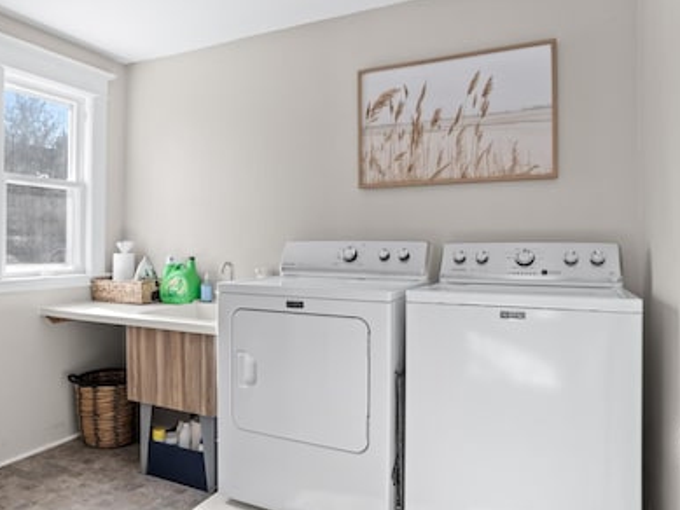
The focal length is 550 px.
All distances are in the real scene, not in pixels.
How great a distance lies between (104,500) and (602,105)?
2.86 meters

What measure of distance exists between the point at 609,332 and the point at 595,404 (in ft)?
0.73

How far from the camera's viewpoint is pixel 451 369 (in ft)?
6.40

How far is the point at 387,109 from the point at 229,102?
0.99 meters

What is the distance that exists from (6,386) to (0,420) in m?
0.18

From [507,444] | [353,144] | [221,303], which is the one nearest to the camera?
[507,444]

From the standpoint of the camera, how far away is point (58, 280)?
10.2 ft

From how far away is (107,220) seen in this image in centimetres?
344

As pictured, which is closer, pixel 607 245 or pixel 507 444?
pixel 507 444

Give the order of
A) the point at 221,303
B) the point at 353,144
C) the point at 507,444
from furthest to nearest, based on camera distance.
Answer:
the point at 353,144 > the point at 221,303 > the point at 507,444

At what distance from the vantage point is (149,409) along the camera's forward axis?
282 cm

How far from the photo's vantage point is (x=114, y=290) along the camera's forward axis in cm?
322

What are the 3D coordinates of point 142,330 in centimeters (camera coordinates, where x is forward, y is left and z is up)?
(273, 102, -39)

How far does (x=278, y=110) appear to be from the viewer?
311 centimetres

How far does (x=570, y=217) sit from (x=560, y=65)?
67 cm

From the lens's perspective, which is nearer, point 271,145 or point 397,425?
point 397,425

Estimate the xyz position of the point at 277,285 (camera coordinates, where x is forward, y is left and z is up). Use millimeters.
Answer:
(2236, 263, -125)

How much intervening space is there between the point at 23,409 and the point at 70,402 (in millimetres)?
334

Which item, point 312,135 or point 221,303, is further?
point 312,135

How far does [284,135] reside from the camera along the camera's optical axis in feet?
10.2

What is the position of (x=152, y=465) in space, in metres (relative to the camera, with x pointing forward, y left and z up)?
(2.81, 0.99, -1.11)

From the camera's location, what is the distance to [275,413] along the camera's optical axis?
2176 mm

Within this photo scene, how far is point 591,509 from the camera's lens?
1797 millimetres
